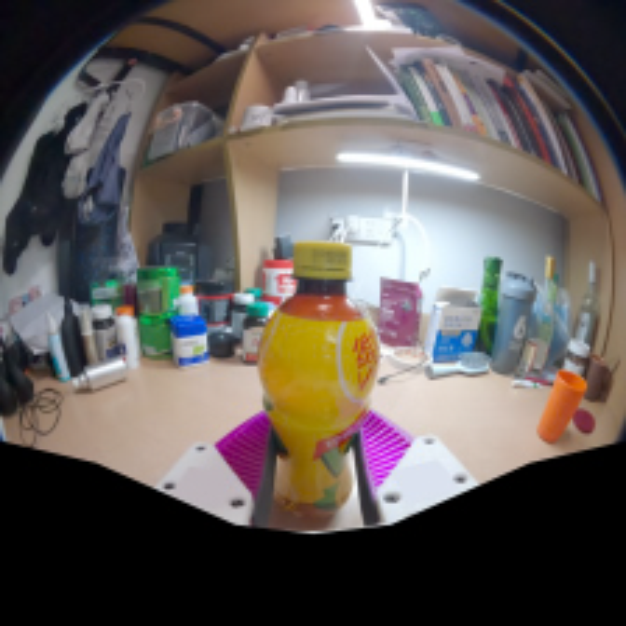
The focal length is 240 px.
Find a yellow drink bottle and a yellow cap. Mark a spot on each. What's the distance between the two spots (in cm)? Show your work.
Yellow drink bottle: pixel (317, 353), depth ≈ 8.5 cm
Yellow cap: pixel (311, 258), depth ≈ 9.2 cm
Gap across the image ≈ 3.5 cm
Depth gap = 9.2 - 8.5 = 0.7 cm
Distance = sqrt(gap across the image^2 + depth gap^2) = sqrt(3.5^2 + 0.7^2) = 3.6 cm
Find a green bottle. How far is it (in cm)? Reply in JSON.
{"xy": [490, 292], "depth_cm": 46.2}
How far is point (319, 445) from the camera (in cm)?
9.8
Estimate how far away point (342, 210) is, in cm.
70.5
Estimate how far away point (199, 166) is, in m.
0.561
